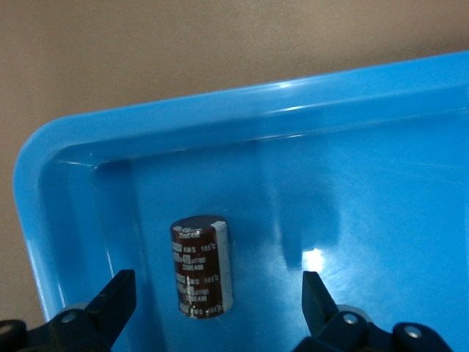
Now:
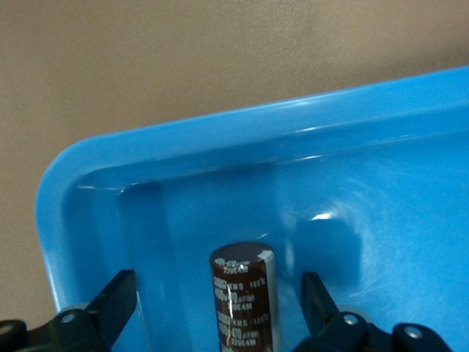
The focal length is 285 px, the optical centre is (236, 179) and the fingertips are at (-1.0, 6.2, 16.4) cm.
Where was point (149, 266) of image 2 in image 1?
[119, 237]
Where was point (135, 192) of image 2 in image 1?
[107, 168]
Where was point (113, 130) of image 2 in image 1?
[89, 112]
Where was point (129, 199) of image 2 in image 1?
[101, 174]
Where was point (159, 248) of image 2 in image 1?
[128, 220]
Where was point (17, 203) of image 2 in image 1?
out of view
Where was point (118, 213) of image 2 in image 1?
[91, 188]
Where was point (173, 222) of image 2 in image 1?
[141, 196]
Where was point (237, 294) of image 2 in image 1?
[190, 256]
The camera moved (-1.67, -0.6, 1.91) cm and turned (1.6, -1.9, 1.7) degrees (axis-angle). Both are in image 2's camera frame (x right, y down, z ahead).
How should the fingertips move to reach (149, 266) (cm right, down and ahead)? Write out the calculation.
Match in image 1: (119, 237)
Lens distortion: small
Without the rotation = (119, 237) rotated by (-1.6, 1.9, -1.7) degrees = (131, 248)
Shift in x = 131 − 149 = -18 px
Pixels from centre = 131 − 236 = -105 px
Depth = (focal length × move right − pixels from centre × move ahead) ÷ shift = (285 × (-1.67) − (-105) × 1.91) ÷ (-18) = (-475.95 − (-200.55)) ÷ (-18) = -275.4 ÷ (-18) = 15.3 cm
Right of the camera = (x − centre x) × depth ÷ focal length = (149 − 236) × 15.3 ÷ 285 = -4.7 cm
Down from the camera = (y − centre y) × depth ÷ focal length = (266 − 179) × 15.3 ÷ 285 = 4.7 cm
Offset = (right, down, depth) − fingertips = (-4.7, 4.7, 15.3) − (-1.0, 6.2, 16.4) = (-3.7, -1.5, -1.1) cm
Would the fingertips close on that exact spot? maybe
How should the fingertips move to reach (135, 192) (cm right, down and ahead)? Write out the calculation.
Match in image 1: (107, 168)
Lens distortion: small, but there's too little parallax to triangulate reliably
Estimated depth ≈ 14.6 cm
Right of the camera = (x − centre x) × depth ÷ focal length = (135 − 236) × 14.6 ÷ 285 = -5.2 cm
Down from the camera = (y − centre y) × depth ÷ focal length = (192 − 179) × 14.6 ÷ 285 = 0.7 cm
Offset = (right, down, depth) − fingertips = (-5.2, 0.7, 14.6) − (-1.0, 6.2, 16.4) = (-4.2, -5.5, -1.8) cm
Would the fingertips close on that exact spot? no
